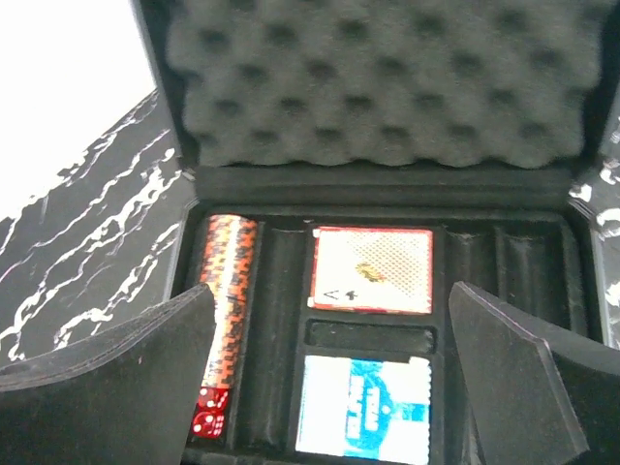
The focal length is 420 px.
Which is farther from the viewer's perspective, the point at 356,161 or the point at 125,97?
the point at 125,97

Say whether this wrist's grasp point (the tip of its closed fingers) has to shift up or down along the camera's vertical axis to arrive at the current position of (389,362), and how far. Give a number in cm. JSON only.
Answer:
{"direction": "down", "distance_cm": 7.5}

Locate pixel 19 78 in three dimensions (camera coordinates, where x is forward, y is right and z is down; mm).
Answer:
(520, -343, -182)

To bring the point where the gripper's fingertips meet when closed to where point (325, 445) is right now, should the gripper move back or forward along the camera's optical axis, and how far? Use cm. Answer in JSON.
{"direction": "forward", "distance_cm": 13.9}

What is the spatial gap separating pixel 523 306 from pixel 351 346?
0.136 meters

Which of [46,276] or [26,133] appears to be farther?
[26,133]

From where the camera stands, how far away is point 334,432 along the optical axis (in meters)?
0.290

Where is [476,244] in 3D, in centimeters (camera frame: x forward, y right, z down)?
(33.4, 13.6, 1.0)

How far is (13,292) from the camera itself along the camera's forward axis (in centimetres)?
42.3

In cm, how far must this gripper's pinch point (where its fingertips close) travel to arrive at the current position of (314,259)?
19.2

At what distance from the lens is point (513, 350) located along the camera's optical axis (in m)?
0.092

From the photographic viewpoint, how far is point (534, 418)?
8.3cm

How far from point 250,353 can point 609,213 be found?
12.45 inches

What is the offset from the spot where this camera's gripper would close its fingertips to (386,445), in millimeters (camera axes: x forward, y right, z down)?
(131, 43, 124)

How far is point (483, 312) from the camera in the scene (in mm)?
111

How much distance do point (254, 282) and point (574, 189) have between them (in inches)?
9.96

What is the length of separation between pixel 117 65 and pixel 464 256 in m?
0.433

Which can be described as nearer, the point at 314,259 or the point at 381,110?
the point at 381,110

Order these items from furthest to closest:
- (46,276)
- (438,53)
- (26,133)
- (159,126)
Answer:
(26,133), (159,126), (46,276), (438,53)

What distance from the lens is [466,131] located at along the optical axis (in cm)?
30.3

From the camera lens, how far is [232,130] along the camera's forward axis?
339mm

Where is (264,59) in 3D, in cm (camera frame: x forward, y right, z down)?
(30.6, -3.2, -12.5)

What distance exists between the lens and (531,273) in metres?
0.314

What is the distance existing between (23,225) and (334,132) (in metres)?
0.342

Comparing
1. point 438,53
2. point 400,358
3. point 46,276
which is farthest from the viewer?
point 46,276

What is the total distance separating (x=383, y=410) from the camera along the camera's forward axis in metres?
0.288

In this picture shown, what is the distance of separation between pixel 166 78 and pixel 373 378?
0.264m
